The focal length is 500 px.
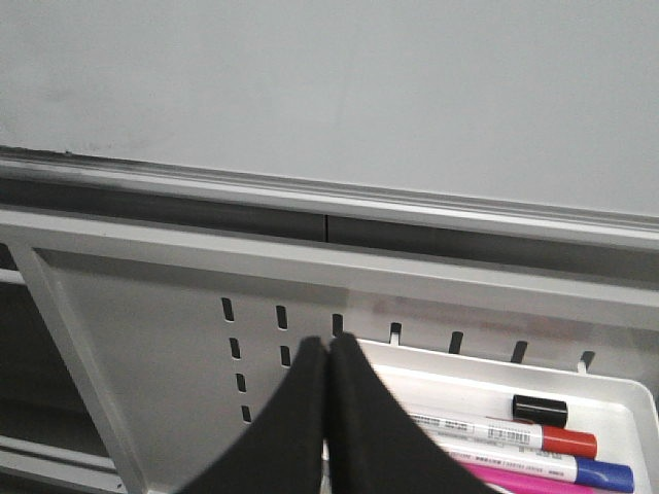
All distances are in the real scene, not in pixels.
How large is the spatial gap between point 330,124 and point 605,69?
0.122 m

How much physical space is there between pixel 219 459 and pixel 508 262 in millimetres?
252

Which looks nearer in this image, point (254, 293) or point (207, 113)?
point (207, 113)

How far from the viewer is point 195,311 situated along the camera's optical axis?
36.6 centimetres

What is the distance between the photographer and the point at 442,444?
30.8 centimetres

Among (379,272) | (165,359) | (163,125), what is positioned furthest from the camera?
(165,359)

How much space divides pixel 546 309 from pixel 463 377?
8.3 cm

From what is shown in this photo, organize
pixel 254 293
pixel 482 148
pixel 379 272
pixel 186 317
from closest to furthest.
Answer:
pixel 482 148 → pixel 379 272 → pixel 254 293 → pixel 186 317

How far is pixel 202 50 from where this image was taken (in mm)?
240

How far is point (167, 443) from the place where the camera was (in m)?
0.491

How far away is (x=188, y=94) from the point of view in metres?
0.255

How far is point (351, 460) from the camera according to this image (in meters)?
0.068

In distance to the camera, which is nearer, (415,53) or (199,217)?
(415,53)

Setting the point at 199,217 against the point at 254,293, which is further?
the point at 254,293

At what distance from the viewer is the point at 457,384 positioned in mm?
343

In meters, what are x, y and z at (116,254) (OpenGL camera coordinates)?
(-0.141, -0.012, -0.330)

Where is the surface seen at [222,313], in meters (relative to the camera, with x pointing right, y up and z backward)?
(-0.079, -0.055, -0.363)

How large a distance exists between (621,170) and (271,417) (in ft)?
0.725

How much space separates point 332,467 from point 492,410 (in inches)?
10.42

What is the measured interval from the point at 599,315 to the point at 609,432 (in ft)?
0.262

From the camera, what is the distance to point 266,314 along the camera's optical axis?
35.6cm

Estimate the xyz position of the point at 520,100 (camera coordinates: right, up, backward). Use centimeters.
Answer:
(8.3, 6.1, -22.6)

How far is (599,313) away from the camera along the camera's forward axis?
0.943ft
